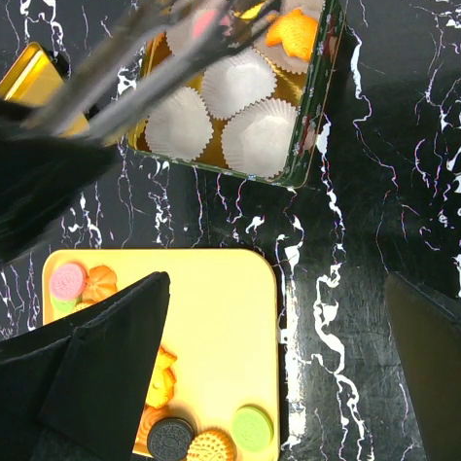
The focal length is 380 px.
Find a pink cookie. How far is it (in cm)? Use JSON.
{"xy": [67, 283], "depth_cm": 44.2}
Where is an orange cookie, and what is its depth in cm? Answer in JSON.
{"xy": [212, 445], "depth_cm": 37.0}
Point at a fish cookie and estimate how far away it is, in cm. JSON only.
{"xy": [294, 30], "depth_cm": 33.0}
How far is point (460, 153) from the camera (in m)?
0.30
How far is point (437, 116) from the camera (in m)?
0.31
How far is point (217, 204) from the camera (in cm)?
38.8
